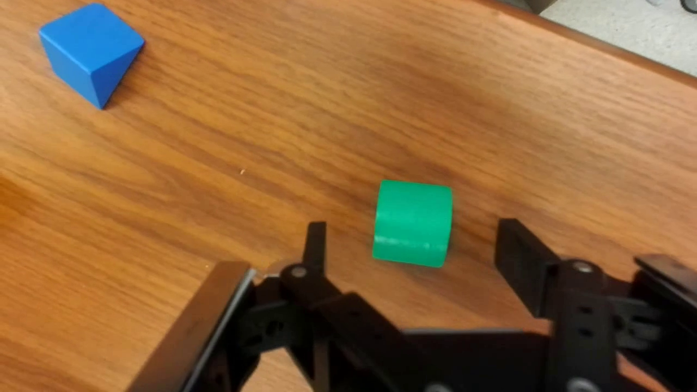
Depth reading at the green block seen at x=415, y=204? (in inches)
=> It's roughly 6.4 in from the lens.
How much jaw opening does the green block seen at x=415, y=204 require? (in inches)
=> Close to 1.2 in.
